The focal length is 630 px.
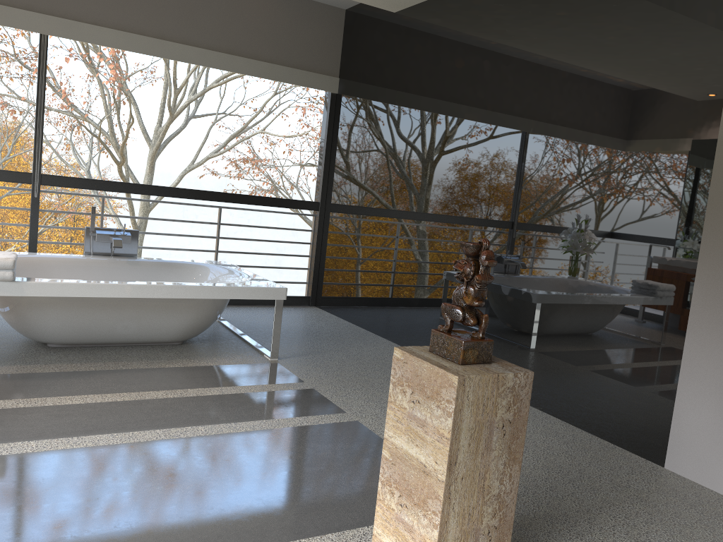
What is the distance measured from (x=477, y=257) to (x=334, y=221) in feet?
14.4

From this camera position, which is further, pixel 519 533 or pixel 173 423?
pixel 173 423

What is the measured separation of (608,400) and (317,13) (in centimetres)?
451

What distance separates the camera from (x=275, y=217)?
8049mm

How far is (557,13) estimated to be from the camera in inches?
150

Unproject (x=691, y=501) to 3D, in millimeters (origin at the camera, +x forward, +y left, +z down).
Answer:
(2731, -1440, 1033)

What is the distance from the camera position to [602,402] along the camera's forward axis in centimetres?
341

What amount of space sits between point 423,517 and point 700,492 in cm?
172

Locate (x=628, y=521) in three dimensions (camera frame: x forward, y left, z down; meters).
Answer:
(2.48, -1.06, 1.02)

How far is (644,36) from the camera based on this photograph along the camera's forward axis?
3.28 meters

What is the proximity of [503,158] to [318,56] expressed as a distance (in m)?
2.74

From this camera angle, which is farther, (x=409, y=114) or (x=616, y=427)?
(x=409, y=114)

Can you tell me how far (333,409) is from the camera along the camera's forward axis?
342 cm

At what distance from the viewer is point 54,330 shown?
12.7 ft

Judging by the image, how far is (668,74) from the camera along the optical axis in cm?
315

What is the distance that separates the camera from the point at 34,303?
374 cm

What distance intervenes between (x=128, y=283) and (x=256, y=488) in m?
1.83

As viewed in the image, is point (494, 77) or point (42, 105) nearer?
point (494, 77)

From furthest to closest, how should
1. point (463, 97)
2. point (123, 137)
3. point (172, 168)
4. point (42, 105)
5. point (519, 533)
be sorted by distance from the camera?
1. point (123, 137)
2. point (172, 168)
3. point (42, 105)
4. point (463, 97)
5. point (519, 533)

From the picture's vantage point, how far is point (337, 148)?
6.23 m

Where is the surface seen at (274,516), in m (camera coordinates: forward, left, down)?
(2.23, 0.31, 0.90)

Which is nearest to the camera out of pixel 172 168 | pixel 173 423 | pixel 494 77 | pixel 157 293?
pixel 173 423

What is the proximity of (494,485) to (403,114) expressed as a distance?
3886 mm
